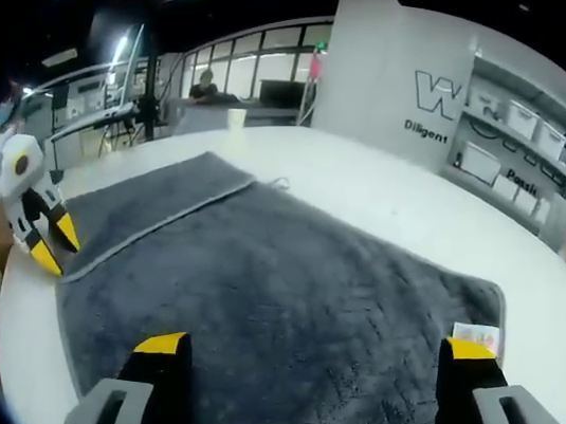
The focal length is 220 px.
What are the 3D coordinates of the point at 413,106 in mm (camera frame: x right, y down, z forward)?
(1386, -1232, 1981)

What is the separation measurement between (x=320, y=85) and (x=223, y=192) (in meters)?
2.67

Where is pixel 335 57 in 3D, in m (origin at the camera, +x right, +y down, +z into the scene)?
(0.574, -1.928, 2.219)

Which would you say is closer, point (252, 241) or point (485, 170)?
point (252, 241)

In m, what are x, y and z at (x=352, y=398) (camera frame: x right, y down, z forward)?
(0.040, 0.112, 0.095)

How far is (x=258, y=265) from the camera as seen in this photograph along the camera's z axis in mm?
195

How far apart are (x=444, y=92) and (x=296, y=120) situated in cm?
182.6

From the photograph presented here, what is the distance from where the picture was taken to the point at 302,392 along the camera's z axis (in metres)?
0.10

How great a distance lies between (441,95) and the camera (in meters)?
1.72

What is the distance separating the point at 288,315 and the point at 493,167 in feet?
7.30

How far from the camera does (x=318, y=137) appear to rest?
87.0 centimetres

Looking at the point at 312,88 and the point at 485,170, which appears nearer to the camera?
the point at 485,170

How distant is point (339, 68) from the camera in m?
2.25

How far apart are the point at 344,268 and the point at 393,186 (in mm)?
347

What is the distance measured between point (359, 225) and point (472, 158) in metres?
2.00

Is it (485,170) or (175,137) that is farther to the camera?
(485,170)

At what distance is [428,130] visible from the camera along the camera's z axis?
194.5 centimetres

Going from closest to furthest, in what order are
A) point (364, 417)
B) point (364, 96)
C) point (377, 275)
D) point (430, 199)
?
point (364, 417)
point (377, 275)
point (430, 199)
point (364, 96)

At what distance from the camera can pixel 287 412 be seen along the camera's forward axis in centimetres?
8.8

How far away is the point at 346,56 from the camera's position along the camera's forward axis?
7.059 ft

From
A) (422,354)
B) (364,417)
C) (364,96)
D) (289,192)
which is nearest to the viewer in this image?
(364,417)

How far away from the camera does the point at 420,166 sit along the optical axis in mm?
2128

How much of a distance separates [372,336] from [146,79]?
88.7 cm
